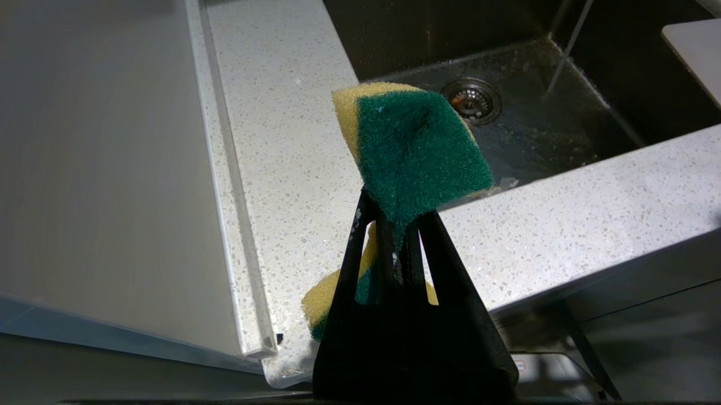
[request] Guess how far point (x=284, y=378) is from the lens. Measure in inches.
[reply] 12 inches.
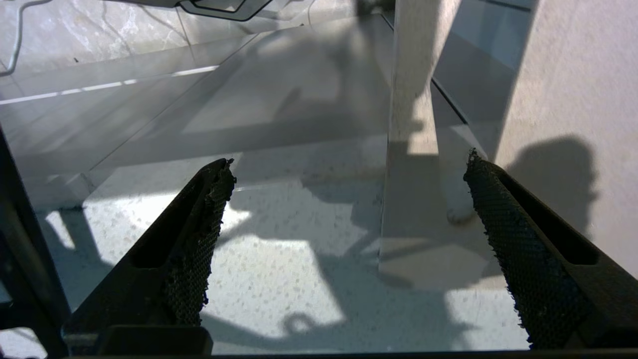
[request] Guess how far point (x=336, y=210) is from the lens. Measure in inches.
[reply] 7 inches.
